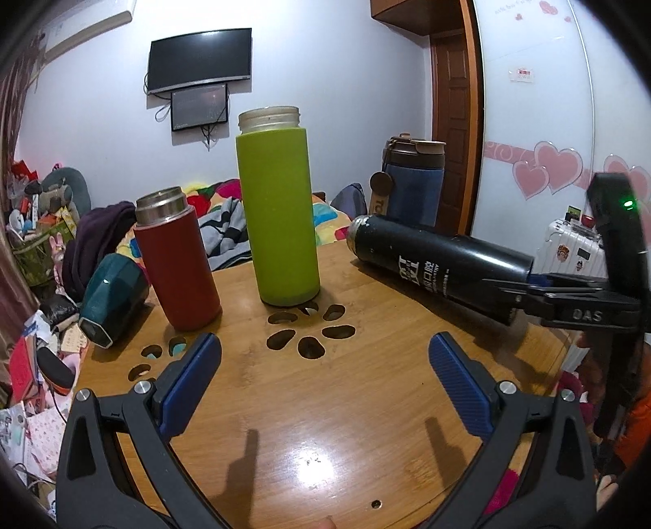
Query: Given a maximum jaw aperture of 2.9 cm, is the green bottle too wide to be grasped between the jaws? Yes or no?
Result: Yes
Query: Against the TV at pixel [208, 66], is the green bottle farther from or nearer to the camera? Reply farther or closer.
Result: Closer
Query: Keeping the camera still, which direction would the TV have to move to be centred left-to-right in the image? Answer left or right.
Result: Right
